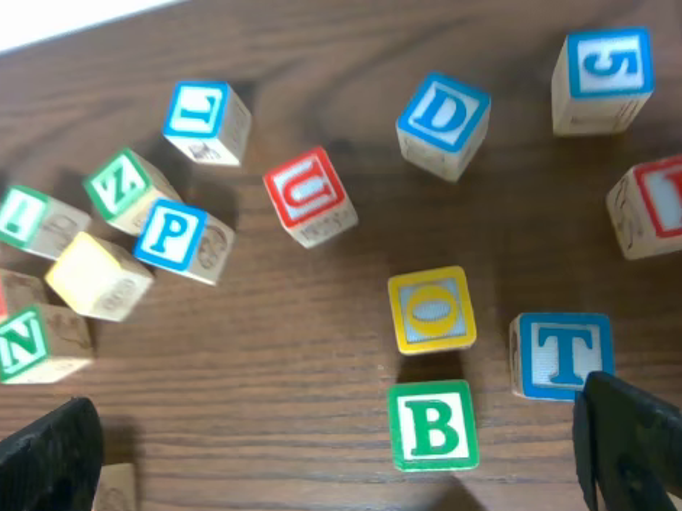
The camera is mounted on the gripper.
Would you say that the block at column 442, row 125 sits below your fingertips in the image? no
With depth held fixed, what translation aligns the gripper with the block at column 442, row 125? right 1.9 in; up 1.6 in
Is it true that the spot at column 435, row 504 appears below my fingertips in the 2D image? yes
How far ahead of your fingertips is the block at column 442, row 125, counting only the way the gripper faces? about 5.1 in
